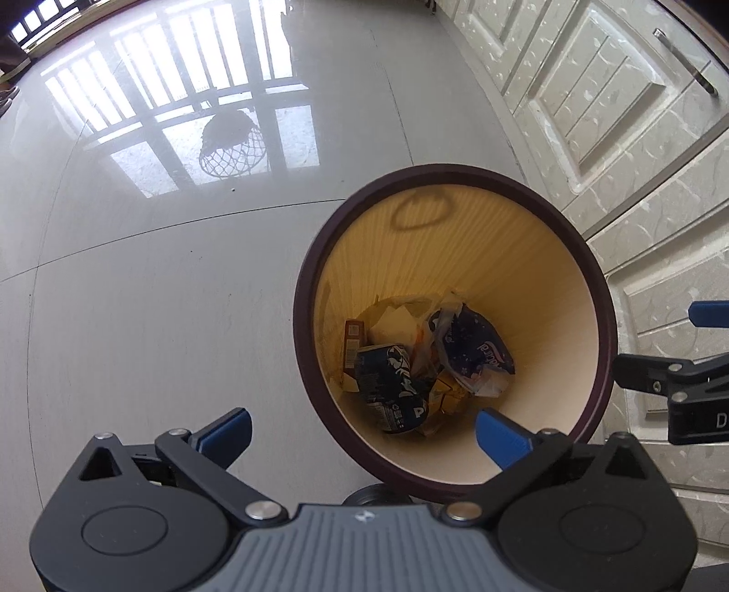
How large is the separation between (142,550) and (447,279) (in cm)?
41.2

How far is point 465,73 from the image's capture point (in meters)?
0.63

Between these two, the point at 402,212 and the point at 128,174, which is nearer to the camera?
the point at 402,212

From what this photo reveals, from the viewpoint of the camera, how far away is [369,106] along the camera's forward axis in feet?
1.89

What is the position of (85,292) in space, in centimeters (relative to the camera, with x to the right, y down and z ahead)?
(-50.4, -7.2, 46.1)

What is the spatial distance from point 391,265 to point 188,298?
1.031 ft

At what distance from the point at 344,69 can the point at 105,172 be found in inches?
22.82

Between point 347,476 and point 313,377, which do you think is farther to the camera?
point 347,476

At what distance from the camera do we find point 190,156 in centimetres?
53.0

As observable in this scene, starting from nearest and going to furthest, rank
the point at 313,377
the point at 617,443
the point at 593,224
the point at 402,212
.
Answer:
the point at 617,443
the point at 313,377
the point at 402,212
the point at 593,224

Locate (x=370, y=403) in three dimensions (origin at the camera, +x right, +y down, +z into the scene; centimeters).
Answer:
(0.8, 8.3, 39.2)

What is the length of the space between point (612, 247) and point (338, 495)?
500 millimetres

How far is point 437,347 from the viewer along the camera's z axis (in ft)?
1.24

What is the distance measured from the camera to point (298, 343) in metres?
0.21

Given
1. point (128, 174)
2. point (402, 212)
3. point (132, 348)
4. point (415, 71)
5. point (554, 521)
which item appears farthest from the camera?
point (415, 71)

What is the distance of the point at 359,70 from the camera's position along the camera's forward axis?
0.60 m

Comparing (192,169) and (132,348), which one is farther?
(192,169)

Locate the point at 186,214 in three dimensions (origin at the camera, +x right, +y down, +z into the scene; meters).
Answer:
(-0.304, -0.202, 0.502)

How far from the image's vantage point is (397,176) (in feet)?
0.77

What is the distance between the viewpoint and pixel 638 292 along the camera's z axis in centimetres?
31.8

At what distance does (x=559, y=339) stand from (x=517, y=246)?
97 millimetres

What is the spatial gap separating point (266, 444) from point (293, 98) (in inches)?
25.80

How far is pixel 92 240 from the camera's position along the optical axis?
1.582 ft
